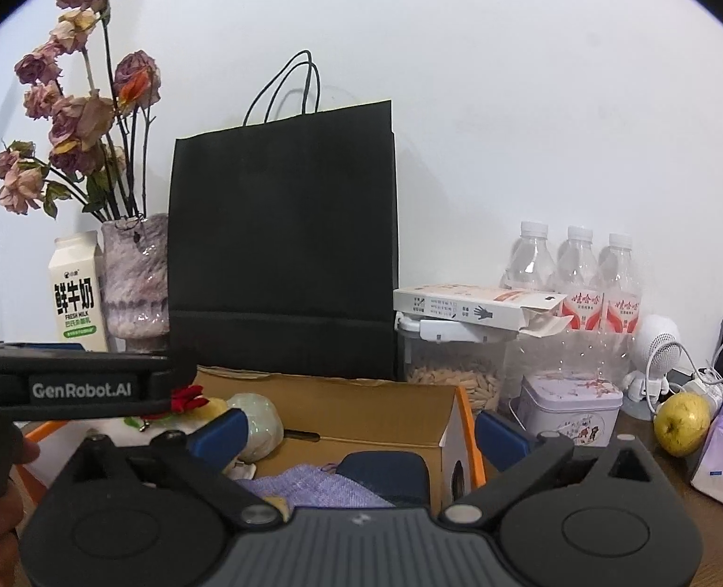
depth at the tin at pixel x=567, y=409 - 27cm
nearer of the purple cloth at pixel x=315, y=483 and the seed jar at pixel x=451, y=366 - The purple cloth
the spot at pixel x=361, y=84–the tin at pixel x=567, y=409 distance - 44cm
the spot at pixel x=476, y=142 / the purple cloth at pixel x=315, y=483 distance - 40cm
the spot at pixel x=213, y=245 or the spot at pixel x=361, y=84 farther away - The spot at pixel x=361, y=84
